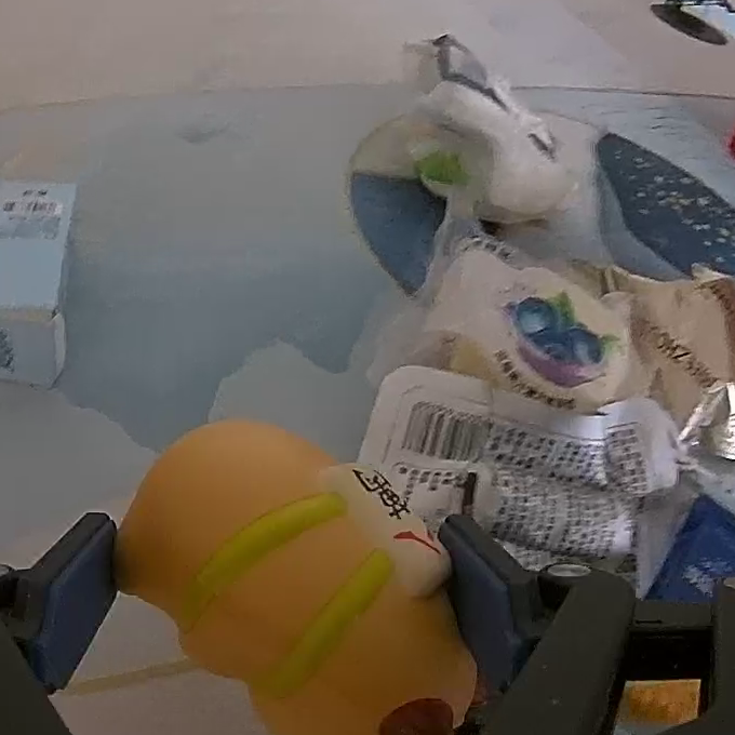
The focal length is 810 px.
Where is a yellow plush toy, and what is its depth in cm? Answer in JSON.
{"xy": [294, 570], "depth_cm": 12.1}
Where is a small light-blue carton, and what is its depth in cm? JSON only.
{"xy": [12, 302], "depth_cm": 24.0}
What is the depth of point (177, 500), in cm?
13.2
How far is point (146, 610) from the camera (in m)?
0.208
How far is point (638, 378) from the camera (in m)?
0.266
